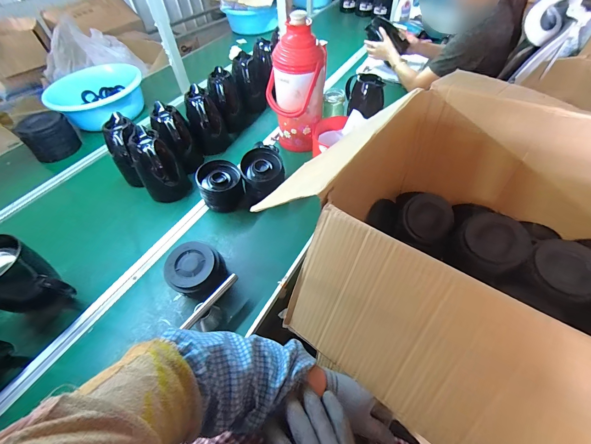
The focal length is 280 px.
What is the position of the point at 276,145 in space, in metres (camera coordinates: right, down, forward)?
(-0.070, -0.289, 1.074)

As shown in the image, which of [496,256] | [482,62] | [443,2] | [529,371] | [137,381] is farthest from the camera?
[443,2]

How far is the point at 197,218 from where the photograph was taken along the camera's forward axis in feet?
2.810

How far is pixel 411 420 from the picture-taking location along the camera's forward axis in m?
0.375

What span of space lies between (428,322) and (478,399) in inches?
3.69

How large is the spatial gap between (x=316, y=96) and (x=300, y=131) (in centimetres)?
12.5

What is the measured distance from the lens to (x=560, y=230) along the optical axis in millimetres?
661

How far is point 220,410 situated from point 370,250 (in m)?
0.265

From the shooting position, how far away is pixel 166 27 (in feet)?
3.771

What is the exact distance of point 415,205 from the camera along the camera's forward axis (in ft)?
2.306

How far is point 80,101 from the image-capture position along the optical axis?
1281 mm

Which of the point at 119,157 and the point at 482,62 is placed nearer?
the point at 119,157

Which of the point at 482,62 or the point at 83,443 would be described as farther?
the point at 482,62

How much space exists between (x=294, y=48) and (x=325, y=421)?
0.879m

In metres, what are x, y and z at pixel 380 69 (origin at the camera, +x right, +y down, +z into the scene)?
(0.417, -0.747, 1.391)

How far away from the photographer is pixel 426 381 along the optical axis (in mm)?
360

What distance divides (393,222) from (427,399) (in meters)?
0.416

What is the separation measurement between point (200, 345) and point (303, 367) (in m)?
0.135

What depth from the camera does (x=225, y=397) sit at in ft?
1.083

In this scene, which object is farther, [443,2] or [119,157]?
[443,2]

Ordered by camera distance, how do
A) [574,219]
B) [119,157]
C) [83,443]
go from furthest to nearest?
[119,157], [574,219], [83,443]

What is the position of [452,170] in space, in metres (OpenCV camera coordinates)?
(0.413, -0.136, 0.748)

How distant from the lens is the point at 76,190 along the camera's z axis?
0.922m
